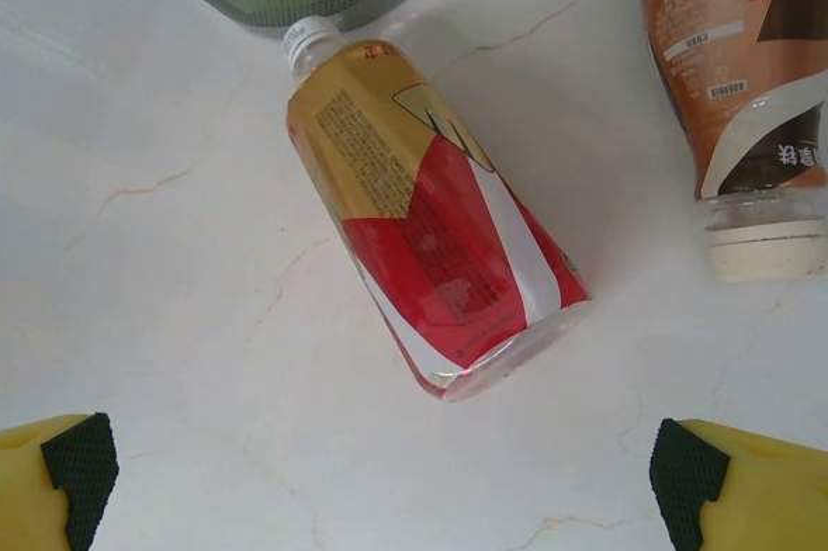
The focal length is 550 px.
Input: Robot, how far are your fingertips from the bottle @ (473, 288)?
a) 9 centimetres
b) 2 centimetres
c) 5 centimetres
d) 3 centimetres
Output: a
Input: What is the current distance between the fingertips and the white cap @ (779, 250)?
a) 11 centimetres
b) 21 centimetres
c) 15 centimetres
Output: c
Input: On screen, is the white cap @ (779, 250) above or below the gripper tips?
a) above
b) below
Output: a
